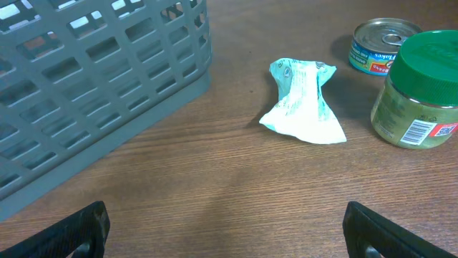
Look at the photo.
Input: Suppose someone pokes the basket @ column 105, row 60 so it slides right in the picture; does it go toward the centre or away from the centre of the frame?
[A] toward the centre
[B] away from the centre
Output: [A]
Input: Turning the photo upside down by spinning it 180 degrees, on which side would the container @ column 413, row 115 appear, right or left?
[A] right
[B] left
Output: [B]
